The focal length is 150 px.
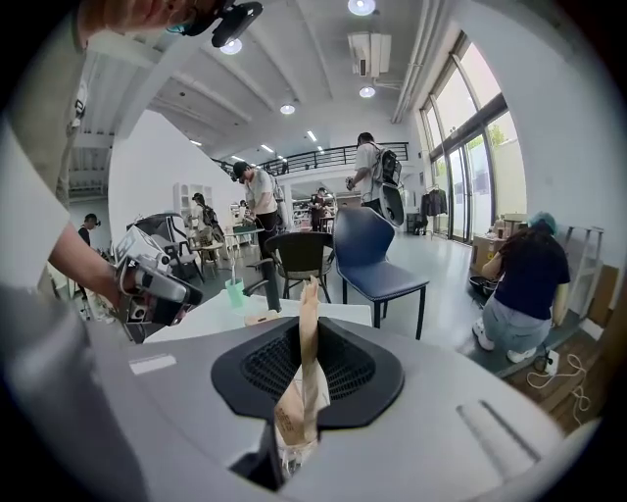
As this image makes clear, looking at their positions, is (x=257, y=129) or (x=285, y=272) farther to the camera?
(x=257, y=129)

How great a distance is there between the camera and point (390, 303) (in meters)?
1.163

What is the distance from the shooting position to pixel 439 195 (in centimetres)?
313.6

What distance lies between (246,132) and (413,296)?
787.2cm

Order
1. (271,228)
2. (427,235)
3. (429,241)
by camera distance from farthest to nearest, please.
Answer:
(427,235) → (429,241) → (271,228)

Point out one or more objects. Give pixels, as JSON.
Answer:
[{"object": "packet", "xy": [306, 373]}]

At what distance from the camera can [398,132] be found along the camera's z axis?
181.40 inches

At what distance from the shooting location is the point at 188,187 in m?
2.815

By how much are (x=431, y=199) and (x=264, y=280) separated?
463.7 cm

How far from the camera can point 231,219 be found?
4.326 metres

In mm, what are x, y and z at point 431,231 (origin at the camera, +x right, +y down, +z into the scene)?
(3533, -443, 3791)

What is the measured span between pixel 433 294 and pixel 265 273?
1.599 meters

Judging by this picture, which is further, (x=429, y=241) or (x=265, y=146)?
(x=265, y=146)

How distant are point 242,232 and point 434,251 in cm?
345.7

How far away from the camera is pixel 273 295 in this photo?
0.447m

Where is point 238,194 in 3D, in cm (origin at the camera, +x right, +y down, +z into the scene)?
(-271.2, -185.5, 480.2)

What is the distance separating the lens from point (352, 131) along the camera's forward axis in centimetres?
494.7

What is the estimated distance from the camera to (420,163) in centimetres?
395.8
